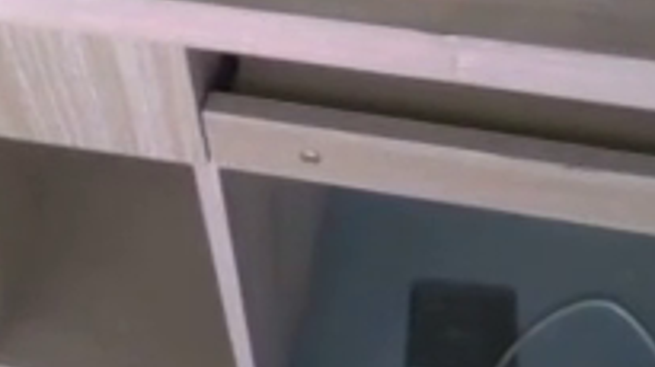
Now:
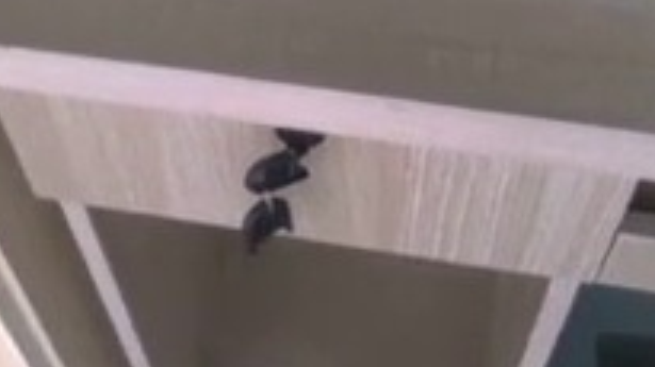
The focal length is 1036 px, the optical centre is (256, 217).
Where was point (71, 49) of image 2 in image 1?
out of view
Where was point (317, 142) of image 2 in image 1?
out of view
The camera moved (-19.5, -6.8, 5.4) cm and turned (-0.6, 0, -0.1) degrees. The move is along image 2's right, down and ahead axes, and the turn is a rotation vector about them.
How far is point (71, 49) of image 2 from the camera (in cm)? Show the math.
In image 1: out of view, so can't triangulate
Depth ≈ 41.9 cm
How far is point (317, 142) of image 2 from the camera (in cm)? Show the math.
In image 1: out of view, so can't triangulate
Depth ≈ 45.2 cm
